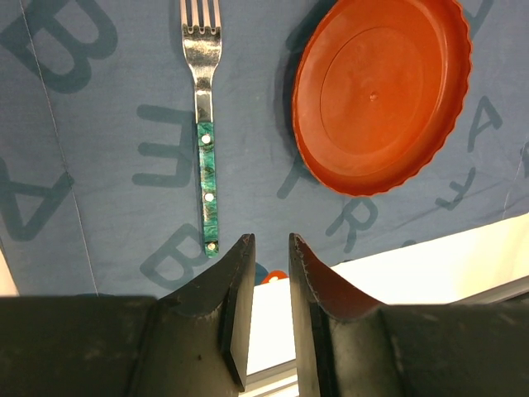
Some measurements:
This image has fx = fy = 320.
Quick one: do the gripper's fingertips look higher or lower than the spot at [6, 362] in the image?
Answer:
higher
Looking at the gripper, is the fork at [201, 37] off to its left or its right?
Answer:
left
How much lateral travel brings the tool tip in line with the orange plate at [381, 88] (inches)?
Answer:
3.7 in to the right
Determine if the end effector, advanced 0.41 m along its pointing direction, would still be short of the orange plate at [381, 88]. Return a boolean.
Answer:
false
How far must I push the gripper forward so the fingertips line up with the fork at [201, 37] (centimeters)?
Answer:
13.2 cm
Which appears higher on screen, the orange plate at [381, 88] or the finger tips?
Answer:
the orange plate at [381, 88]
